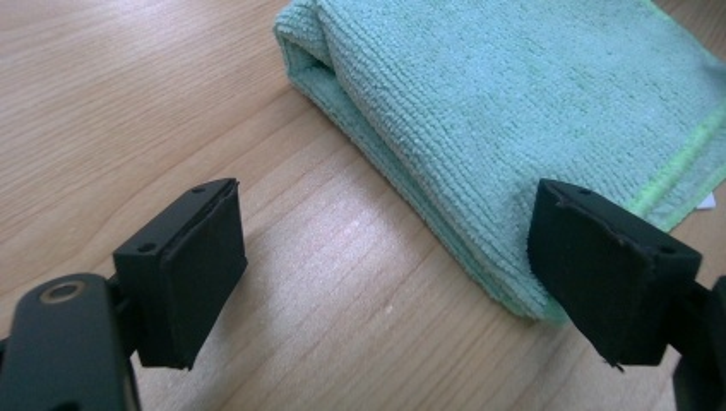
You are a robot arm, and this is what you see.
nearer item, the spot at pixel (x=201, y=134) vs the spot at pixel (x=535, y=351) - the spot at pixel (x=535, y=351)
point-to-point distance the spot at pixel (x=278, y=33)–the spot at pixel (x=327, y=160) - 4.4 cm
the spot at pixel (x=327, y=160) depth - 12.2 cm
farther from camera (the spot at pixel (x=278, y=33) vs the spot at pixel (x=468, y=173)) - the spot at pixel (x=278, y=33)
